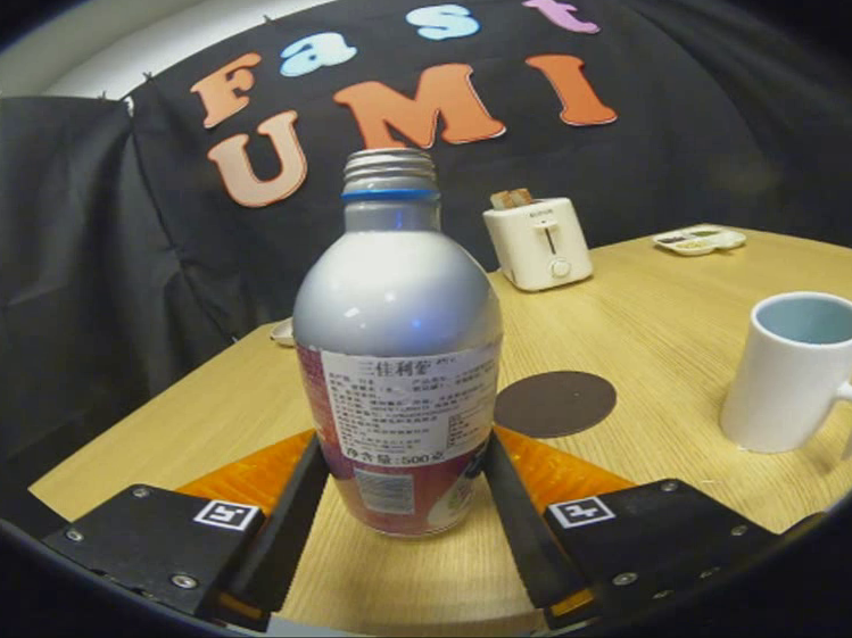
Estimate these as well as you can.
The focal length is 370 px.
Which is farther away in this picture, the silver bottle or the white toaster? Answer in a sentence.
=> For the silver bottle versus the white toaster, the deeper object is the white toaster.
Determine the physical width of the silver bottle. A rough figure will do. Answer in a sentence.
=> The estimated width of the silver bottle is 2 inches.
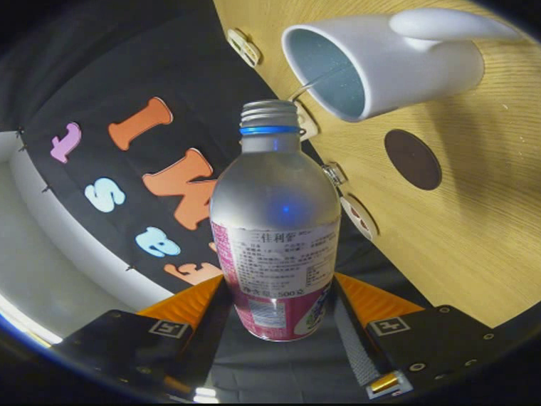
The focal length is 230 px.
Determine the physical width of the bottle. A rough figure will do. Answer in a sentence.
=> The estimated width of the bottle is 2 inches.
